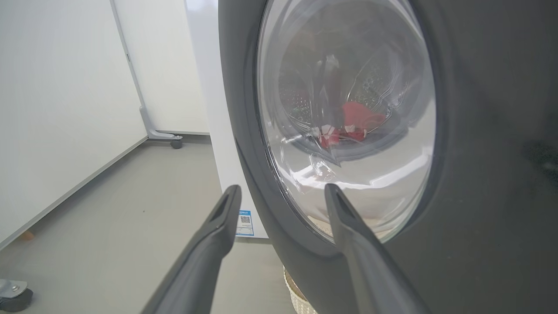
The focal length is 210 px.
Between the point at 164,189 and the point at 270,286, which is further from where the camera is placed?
the point at 164,189

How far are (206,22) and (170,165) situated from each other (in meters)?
0.741

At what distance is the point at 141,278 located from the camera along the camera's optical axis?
1.649 ft

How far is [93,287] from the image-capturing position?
48.2cm

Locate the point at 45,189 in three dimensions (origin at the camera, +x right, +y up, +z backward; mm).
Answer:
(-861, -142, -757)

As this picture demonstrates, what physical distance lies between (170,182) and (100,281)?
39.0 centimetres

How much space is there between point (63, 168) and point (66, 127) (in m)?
0.164

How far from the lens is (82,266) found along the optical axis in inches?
20.83

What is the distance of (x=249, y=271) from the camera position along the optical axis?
1.711 ft

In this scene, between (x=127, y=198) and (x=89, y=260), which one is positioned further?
(x=127, y=198)

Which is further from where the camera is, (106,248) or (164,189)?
(164,189)

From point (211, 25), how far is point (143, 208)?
0.644m

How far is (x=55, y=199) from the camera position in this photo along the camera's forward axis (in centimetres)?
79.9

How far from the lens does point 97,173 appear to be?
0.936 m

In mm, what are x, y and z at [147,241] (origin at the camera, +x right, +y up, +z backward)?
(-368, -257, -598)

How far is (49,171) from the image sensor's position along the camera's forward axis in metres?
0.770

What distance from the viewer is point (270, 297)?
47.0 centimetres

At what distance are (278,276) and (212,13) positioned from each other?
0.559m

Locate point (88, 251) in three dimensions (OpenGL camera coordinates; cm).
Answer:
(-51.9, -27.6, -56.7)

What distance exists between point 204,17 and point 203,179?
0.634m

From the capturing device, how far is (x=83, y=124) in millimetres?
868
